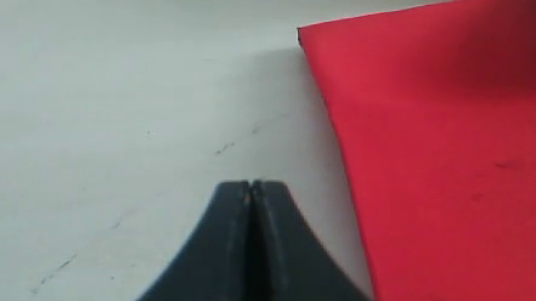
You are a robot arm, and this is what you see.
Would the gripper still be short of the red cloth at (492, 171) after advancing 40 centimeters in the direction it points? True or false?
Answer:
False.
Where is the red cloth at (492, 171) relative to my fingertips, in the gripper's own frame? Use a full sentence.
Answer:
The fingertips will meet the red cloth at (492, 171) after a gripper-frame move of 12.8 centimeters to the right, 9.3 centimeters down and 17.9 centimeters forward.
